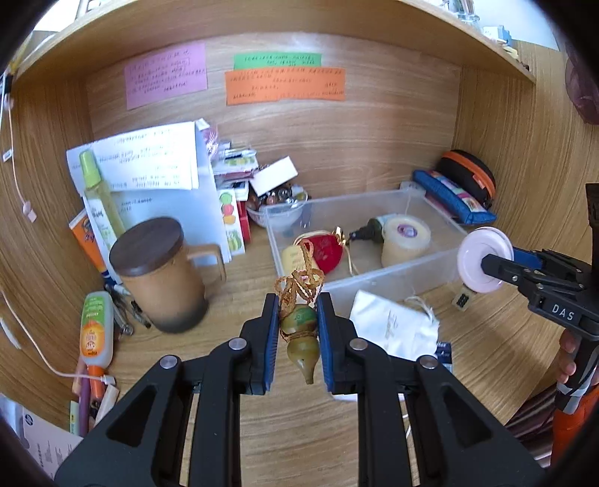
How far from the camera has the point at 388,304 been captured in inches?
8.60

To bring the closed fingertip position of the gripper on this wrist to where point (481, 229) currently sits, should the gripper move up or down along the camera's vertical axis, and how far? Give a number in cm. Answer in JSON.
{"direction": "up", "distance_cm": 4.7}

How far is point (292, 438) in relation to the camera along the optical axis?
15.2cm

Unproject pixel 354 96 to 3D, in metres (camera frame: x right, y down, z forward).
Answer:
(0.104, -0.276, 0.361)

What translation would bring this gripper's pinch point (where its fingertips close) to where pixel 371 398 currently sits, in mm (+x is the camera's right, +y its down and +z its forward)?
(21, 10, -78)

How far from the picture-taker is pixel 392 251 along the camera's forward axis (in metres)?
0.28

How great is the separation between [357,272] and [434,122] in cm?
41.8

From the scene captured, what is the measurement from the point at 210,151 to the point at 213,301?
201 mm

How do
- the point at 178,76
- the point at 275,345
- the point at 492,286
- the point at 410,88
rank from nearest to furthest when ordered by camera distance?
the point at 275,345 → the point at 492,286 → the point at 178,76 → the point at 410,88

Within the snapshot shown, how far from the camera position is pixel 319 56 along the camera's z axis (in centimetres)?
29.9

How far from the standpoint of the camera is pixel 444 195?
40.6cm

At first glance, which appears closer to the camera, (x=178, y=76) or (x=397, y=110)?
(x=178, y=76)

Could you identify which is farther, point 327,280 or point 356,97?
point 356,97

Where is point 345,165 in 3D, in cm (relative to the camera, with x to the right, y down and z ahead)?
(9.4, -15.8, 44.7)

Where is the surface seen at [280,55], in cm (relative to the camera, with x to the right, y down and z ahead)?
(-3.1, -30.9, 28.6)

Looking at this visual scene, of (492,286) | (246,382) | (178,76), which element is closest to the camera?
(246,382)

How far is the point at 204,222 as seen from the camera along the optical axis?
11.90 inches

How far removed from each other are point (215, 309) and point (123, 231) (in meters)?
0.17

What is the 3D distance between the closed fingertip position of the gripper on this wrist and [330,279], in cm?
18.5

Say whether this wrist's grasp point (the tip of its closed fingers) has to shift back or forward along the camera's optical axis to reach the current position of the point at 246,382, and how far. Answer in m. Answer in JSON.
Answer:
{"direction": "back", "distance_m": 0.065}

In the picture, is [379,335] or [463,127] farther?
[463,127]

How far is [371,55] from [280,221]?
36.1 centimetres

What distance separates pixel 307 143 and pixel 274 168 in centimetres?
10.6

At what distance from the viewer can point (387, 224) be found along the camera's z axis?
0.29 meters

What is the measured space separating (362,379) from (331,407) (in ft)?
0.52

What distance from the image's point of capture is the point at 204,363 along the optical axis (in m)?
0.07

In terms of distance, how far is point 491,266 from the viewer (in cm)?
14.8
